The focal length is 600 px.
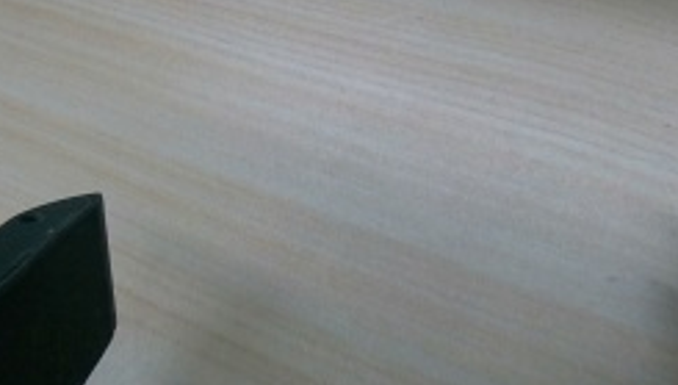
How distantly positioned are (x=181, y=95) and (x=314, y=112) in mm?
32

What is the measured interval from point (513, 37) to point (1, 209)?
118 millimetres

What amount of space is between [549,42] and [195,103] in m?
0.079

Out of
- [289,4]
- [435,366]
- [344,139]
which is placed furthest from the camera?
[289,4]

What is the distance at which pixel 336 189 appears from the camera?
4.72 inches

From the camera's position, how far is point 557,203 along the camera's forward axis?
111 mm

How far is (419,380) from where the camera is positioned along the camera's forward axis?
0.100 m

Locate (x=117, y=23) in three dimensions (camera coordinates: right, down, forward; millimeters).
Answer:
(-57, -43, 153)

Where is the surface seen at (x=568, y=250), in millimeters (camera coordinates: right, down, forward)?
(41, 10, 106)

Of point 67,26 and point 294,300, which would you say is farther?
point 67,26

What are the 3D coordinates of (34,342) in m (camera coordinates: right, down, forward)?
(-0.035, 0.017, 0.069)

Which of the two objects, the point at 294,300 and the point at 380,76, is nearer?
the point at 294,300

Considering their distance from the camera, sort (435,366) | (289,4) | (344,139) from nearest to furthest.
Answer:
(435,366), (344,139), (289,4)

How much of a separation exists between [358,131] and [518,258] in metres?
0.041

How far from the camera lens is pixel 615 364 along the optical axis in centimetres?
9.6

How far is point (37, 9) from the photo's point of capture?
0.161 metres

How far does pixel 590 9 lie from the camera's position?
0.427ft

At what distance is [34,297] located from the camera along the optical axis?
69mm

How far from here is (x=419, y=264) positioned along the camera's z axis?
0.359 ft

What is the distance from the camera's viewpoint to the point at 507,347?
0.100 meters

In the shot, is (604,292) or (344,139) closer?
(604,292)

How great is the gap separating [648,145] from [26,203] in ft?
0.420
